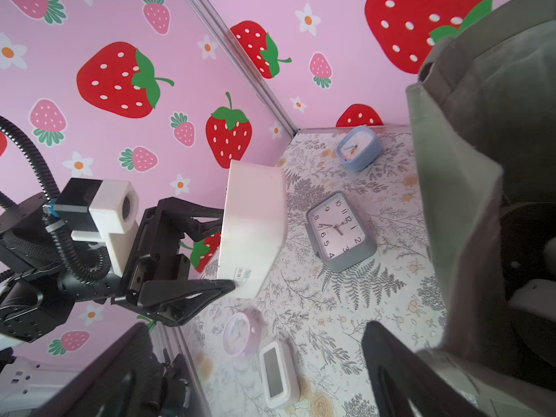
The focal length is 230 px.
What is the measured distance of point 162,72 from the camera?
2.015 ft

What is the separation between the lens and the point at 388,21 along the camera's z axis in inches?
17.12

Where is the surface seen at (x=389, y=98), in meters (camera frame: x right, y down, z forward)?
(0.255, -0.238, 0.564)

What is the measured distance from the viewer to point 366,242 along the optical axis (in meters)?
0.432

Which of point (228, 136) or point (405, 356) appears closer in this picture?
point (405, 356)

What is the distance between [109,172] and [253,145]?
1.494 ft

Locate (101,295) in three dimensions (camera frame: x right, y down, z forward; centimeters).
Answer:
(-18.2, 8.4, 22.5)

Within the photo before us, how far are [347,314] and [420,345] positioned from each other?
0.109 meters

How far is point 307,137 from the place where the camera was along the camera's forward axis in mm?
797

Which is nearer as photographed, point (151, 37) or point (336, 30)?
point (336, 30)

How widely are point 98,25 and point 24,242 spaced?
0.582m

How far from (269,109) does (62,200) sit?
76.2 centimetres

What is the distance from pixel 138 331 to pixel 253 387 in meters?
0.459

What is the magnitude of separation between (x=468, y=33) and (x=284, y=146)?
0.713 metres

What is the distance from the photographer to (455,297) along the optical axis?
0.127m

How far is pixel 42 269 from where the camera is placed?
0.683 ft

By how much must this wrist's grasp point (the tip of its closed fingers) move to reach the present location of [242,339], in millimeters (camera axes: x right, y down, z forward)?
(-69, 210, 400)

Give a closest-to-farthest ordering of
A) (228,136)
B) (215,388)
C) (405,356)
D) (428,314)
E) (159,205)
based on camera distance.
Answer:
1. (405,356)
2. (159,205)
3. (428,314)
4. (215,388)
5. (228,136)

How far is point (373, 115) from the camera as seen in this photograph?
63.2 cm

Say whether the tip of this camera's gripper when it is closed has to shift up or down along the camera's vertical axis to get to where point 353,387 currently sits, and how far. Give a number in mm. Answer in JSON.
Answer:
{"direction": "down", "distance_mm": 199}

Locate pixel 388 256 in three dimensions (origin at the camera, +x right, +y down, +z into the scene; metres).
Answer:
(0.193, 0.079, 0.436)

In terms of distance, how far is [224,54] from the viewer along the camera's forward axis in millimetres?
704

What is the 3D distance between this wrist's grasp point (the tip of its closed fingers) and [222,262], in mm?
109

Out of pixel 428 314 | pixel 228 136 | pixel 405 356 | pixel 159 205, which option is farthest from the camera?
pixel 228 136

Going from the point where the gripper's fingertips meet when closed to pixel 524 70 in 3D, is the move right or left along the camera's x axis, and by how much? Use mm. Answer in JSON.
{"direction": "right", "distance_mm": 235}

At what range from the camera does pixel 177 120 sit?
0.666 meters

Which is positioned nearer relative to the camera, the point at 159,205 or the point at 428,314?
the point at 159,205
